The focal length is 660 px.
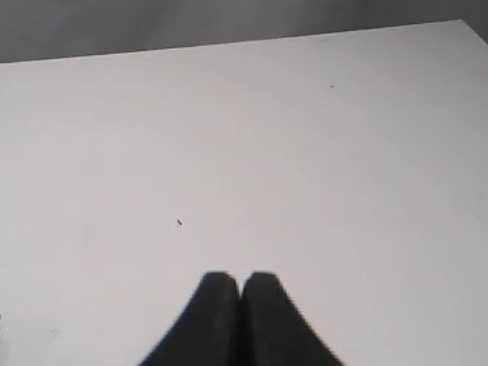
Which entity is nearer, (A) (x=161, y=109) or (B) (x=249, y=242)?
(B) (x=249, y=242)

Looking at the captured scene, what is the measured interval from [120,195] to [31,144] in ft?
0.37

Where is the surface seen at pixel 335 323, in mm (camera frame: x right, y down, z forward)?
(49, 75, 356)

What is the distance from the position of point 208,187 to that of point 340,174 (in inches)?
3.71

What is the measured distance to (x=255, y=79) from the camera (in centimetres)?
60.9

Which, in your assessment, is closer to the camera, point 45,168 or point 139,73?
point 45,168

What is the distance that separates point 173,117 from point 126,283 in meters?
0.20

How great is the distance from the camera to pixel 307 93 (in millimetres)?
581

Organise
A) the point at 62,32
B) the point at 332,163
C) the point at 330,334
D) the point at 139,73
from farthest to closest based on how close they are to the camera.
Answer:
the point at 62,32
the point at 139,73
the point at 332,163
the point at 330,334

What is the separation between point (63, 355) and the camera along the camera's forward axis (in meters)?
0.34

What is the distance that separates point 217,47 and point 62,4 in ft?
0.99

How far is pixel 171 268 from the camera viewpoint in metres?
0.40

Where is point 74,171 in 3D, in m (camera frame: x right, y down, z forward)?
(-0.126, -0.009, 0.492)

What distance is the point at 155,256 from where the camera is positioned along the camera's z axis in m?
0.41

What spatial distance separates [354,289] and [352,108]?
0.22 meters

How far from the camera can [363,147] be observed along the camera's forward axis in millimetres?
502

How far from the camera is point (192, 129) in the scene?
21.09 inches

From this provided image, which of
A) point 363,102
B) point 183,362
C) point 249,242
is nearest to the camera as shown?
point 183,362

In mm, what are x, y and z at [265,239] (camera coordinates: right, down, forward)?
(13, 36, 416)

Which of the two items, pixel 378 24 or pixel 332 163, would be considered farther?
pixel 378 24

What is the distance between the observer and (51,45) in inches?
35.39

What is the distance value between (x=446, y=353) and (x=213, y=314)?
0.885 ft

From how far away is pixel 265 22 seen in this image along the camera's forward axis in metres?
0.90
